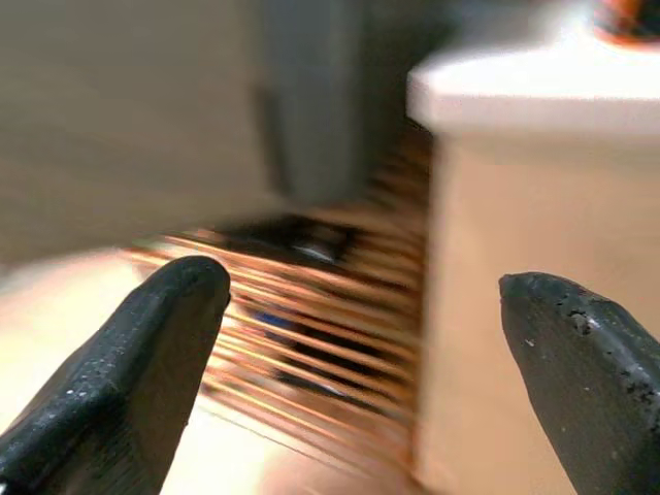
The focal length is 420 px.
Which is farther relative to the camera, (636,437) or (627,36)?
(627,36)

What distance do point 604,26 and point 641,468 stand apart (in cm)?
45.6

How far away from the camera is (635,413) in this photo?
0.199 ft

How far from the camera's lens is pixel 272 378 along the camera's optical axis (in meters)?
0.89

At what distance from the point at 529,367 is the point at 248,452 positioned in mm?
898

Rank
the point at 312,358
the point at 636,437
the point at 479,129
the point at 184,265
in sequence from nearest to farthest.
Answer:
1. the point at 636,437
2. the point at 184,265
3. the point at 479,129
4. the point at 312,358

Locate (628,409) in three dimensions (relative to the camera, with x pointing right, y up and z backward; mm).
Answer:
(44, -25, -61)

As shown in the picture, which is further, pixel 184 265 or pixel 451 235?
pixel 451 235

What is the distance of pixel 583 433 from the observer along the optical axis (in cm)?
7.2

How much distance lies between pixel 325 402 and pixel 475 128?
2.178 ft

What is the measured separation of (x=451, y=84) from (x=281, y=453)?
2.579 feet

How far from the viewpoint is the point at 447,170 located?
390 millimetres

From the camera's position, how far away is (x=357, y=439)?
83.7cm

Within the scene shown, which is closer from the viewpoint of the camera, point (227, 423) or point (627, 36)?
point (627, 36)

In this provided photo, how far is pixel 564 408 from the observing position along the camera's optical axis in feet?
0.26

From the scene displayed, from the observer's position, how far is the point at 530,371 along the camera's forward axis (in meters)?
0.09

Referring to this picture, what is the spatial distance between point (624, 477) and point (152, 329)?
0.251 ft

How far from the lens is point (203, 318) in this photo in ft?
0.29

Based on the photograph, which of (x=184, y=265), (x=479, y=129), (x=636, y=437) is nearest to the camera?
(x=636, y=437)

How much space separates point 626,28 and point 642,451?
0.44 metres

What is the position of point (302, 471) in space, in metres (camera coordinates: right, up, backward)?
(-0.057, -0.459, -0.826)

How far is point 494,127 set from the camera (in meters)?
0.35

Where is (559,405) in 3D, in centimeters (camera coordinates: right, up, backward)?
(4.4, -3.2, -8.0)
